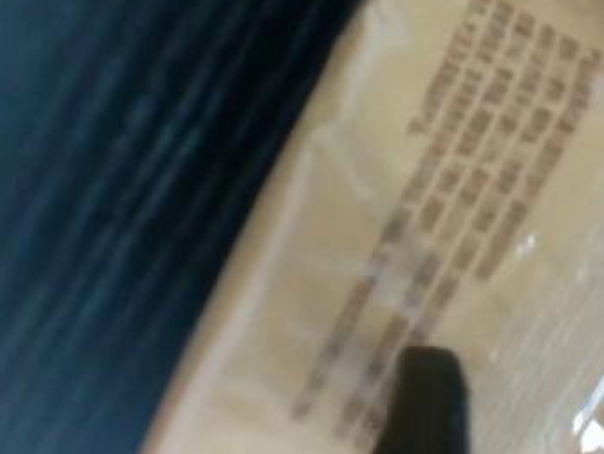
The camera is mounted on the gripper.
Q: Depth to the spot at pixel (x=223, y=4), please. In centimetres, please.
A: 12.6 cm
Q: Measure how far the brown wrapped snack bar at (x=500, y=239) and the spot at pixel (x=71, y=4) are from each other. In centimetres, please.
A: 5.8 cm
Q: How far does the spot at pixel (x=566, y=239) lie from the point of view of this shot? In centimetres, please.
A: 12.2 cm
Q: How far is the brown wrapped snack bar at (x=500, y=239) from where the picture was taken? In centimetres, please.
A: 12.3 cm
Q: What's the z-distance of the spot at pixel (x=59, y=274) from the camera? In centimetres, please.
A: 14.2 cm
Q: How far is the spot at pixel (x=278, y=244) from me, looking through this camera? In centimetres, please.
A: 13.0 cm
Q: Which is nearer in depth, the spot at pixel (x=71, y=4) or the spot at pixel (x=87, y=451)?
A: the spot at pixel (x=71, y=4)
